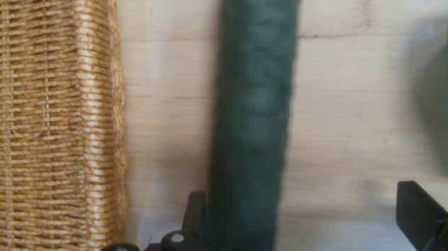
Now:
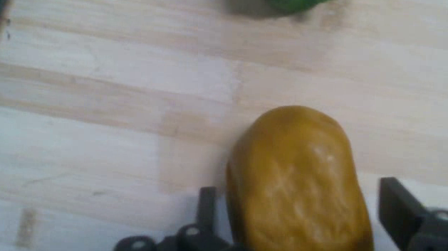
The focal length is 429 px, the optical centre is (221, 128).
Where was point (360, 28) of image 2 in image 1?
out of view
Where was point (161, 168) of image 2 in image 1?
out of view
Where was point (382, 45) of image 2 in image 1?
out of view
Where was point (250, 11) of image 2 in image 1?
out of view
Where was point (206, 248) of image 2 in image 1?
on the gripper
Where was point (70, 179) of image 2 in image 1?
out of view
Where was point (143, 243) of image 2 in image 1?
on the gripper
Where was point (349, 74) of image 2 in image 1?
out of view
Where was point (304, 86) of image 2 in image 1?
out of view
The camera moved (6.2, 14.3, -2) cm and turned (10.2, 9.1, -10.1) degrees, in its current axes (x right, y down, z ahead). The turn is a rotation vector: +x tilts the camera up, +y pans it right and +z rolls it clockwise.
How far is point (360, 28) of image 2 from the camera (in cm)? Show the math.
Same point in image 1: out of view, so can't triangulate
Depth ≈ 23.3 cm
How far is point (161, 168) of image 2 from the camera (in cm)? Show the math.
Same point in image 1: out of view, so can't triangulate
Depth ≈ 22.3 cm
